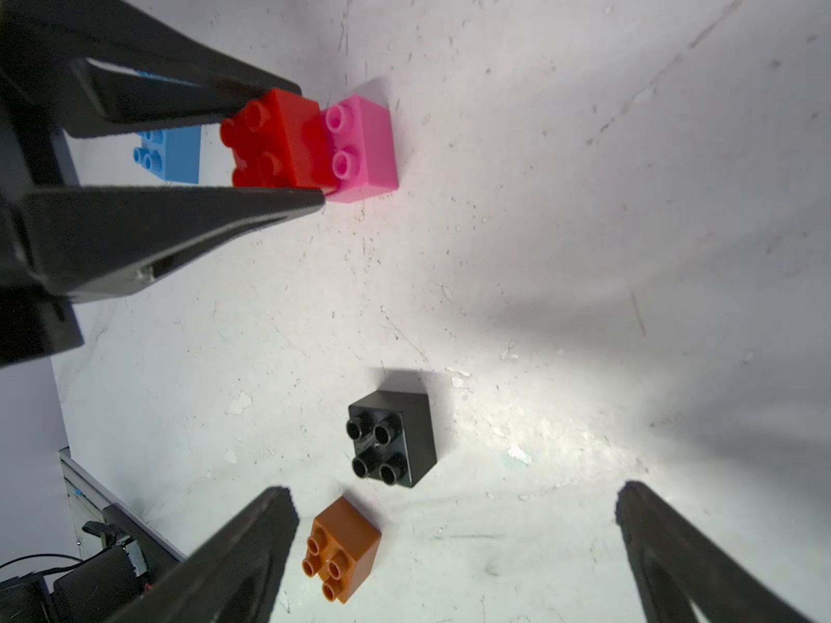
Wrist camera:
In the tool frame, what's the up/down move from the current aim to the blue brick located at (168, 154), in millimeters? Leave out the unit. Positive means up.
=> 69
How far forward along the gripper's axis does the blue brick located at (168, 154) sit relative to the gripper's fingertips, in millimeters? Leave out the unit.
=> 163
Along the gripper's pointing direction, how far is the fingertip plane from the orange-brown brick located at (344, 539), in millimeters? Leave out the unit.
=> 47
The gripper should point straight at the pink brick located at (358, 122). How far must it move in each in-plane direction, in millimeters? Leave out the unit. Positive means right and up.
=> [-36, 86]
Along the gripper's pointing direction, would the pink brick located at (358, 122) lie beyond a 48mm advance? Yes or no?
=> Yes
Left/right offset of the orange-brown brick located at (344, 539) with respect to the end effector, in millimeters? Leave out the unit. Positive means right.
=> -55
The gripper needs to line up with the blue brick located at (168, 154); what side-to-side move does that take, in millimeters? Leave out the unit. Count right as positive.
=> -173
